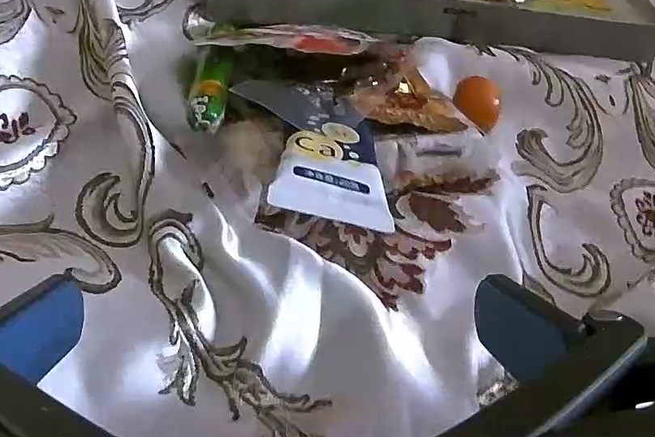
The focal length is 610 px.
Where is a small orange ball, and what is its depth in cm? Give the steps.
Position in the image: (476, 96)
Endpoints: (461, 80), (498, 118)
Size in the image = √((498 − 461)² + (118 − 80)²) = 53 px
Physical size ≈ 3.0 cm
Depth = focal length × physical size / size in the image = 610 × 3.0 / 53 = 34.5 cm
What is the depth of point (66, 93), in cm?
27.7
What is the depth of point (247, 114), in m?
0.27
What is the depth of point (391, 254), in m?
0.26
